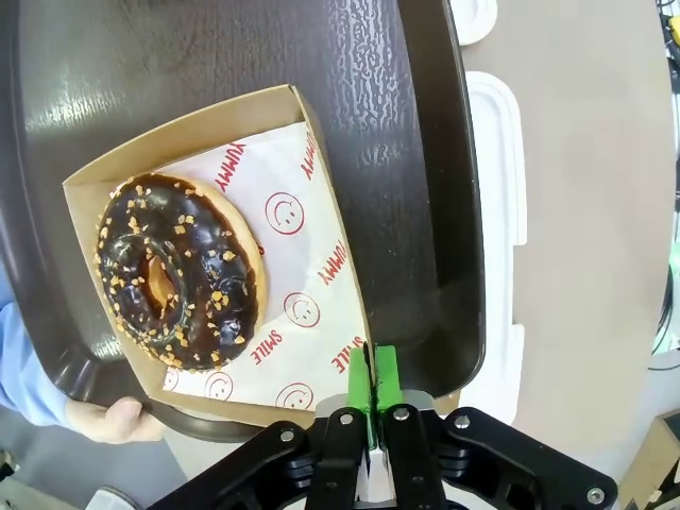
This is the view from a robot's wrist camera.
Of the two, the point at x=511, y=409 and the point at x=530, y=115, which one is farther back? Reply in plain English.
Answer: Probably the point at x=511, y=409.
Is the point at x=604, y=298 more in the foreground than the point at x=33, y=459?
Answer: Yes.
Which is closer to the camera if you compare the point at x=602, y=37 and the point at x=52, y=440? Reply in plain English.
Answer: The point at x=602, y=37 is closest.
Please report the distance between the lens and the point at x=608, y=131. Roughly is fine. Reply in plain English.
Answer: Approximately 35 centimeters.
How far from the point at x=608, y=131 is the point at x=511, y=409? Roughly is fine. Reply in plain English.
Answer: That's roughly 37 centimeters.
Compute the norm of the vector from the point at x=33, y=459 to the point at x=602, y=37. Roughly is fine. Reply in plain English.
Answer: Approximately 392 centimeters.
